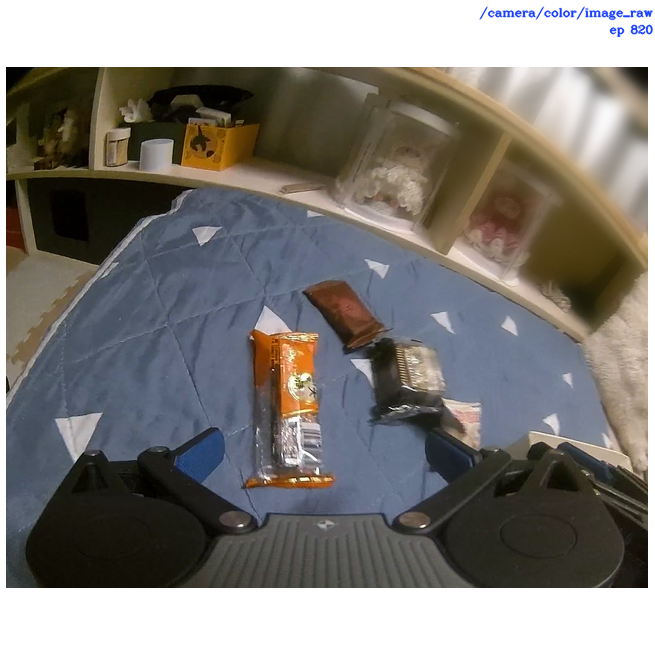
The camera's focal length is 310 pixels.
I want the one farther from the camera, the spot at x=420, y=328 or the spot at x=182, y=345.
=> Looks like the spot at x=420, y=328.
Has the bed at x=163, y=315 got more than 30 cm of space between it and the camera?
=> no
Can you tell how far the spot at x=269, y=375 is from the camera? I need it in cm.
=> Its depth is about 21.9 cm.
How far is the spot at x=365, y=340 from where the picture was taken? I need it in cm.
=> Maybe 28.9 cm.
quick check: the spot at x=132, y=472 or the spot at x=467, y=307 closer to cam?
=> It's the spot at x=132, y=472.
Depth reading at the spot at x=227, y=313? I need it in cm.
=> Approximately 26.3 cm.
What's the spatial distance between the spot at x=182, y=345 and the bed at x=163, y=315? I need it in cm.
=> 3.9 cm or so.
